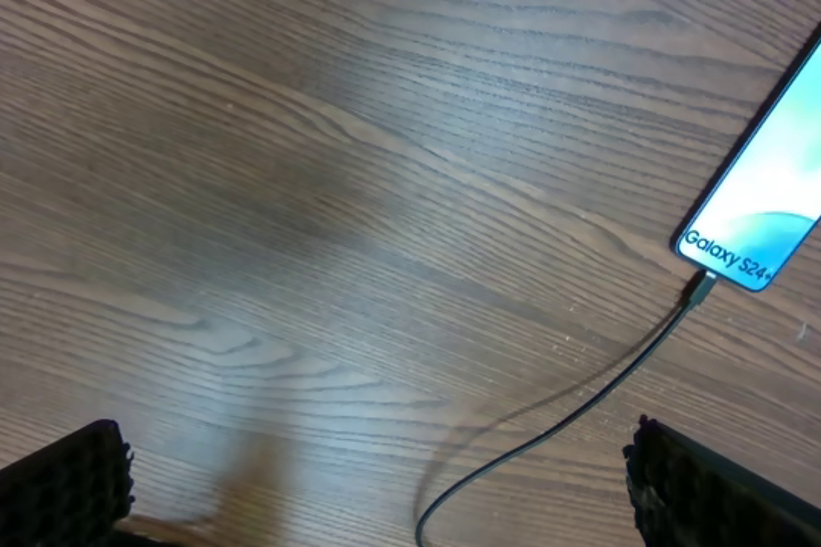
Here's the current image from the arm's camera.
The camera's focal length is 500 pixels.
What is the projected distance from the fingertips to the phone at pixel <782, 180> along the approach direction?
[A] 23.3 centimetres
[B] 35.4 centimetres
[A] 23.3 centimetres
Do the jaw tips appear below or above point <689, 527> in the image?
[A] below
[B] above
[B] above
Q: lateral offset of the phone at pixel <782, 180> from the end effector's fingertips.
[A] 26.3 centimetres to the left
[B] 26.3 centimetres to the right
[B] 26.3 centimetres to the right
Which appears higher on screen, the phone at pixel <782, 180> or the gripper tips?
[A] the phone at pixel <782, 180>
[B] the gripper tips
[A] the phone at pixel <782, 180>
